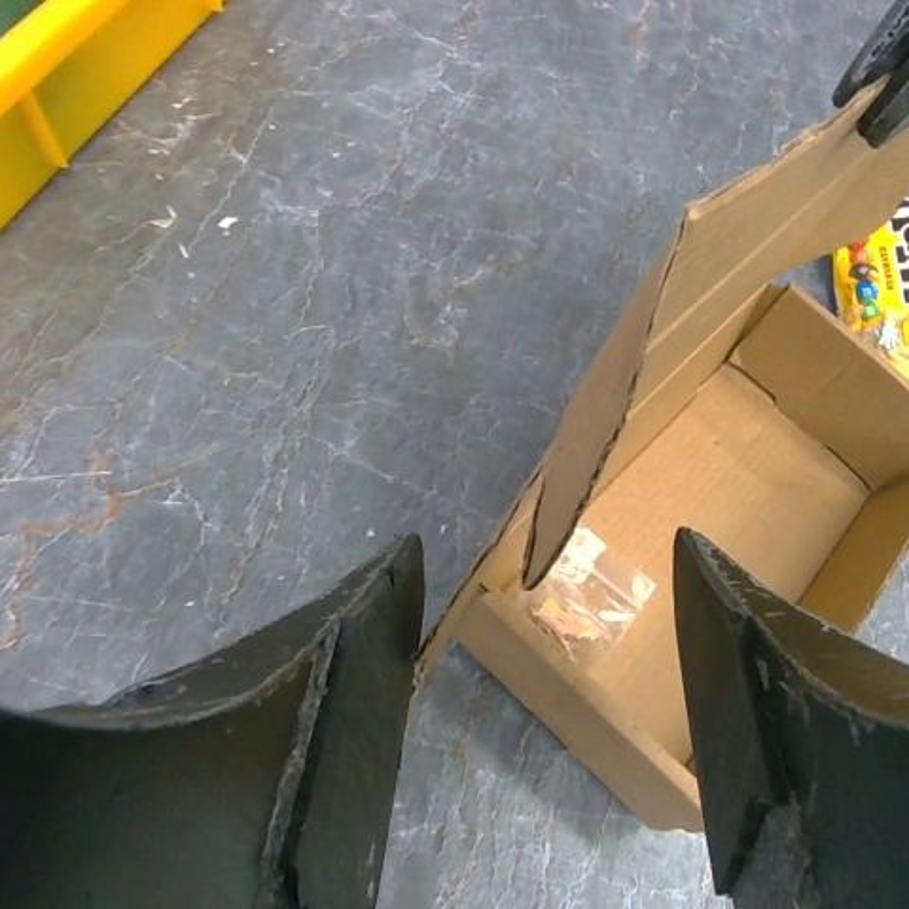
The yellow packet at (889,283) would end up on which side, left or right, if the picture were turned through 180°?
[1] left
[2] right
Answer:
1
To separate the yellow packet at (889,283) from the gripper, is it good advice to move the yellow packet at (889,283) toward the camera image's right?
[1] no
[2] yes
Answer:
2
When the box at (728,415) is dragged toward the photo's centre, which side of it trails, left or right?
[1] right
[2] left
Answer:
1
